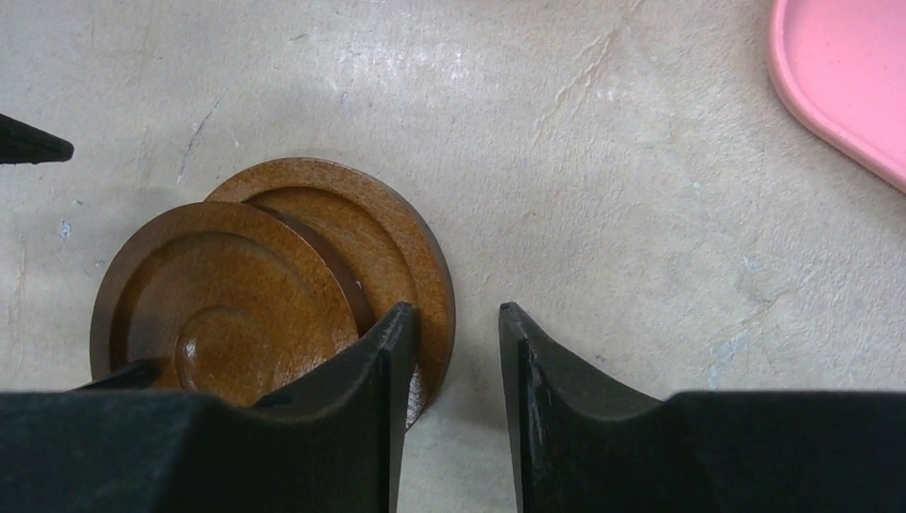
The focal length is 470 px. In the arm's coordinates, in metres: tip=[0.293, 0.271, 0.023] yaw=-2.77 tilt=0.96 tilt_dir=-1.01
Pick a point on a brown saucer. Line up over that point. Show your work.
Brown saucer: at (372, 227)
Where the gripper would land: (457, 311)
Gap right in the picture ≈ -0.028 m
Gap up in the picture ≈ 0.028 m
Picture right, in the arm's axes = (cos(yaw), sin(yaw)) = (cos(-2.77), sin(-2.77)) = (-0.932, -0.363)
Picture up, in the arm's axes = (-sin(yaw), cos(yaw)) = (0.363, -0.932)
Move = gap right × picture right + gap up × picture up = -0.028 × (-0.932, -0.363) + 0.028 × (0.363, -0.932) = (0.036, -0.016) m
New position = tip + move = (0.293, 0.271) + (0.036, -0.016) = (0.329, 0.255) m
Length of the move = √(0.036² + (-0.016)²) = 0.039 m
Lined up to begin with (within 0.02 m)? 0.039 ≥ 0.02, so no
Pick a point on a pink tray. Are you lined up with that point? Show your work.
Pink tray: at (838, 37)
Where the gripper would land: (457, 311)
Gap right in the picture ≈ 0.108 m
Gap up in the picture ≈ 0.077 m
Picture right, in the arm's axes = (cos(yaw), sin(yaw)) = (cos(-2.77), sin(-2.77)) = (-0.932, -0.363)
Picture up, in the arm's axes = (-sin(yaw), cos(yaw)) = (0.363, -0.932)
Move = gap right × picture right + gap up × picture up = 0.108 × (-0.932, -0.363) + 0.077 × (0.363, -0.932) = (-0.073, -0.111) m
New position = tip + move = (0.293, 0.271) + (-0.073, -0.111) = (0.220, 0.160) m
Length of the move = √((-0.073)² + (-0.111)²) = 0.133 m
Lined up (within 0.02 m)? 0.133 ≥ 0.02, so no
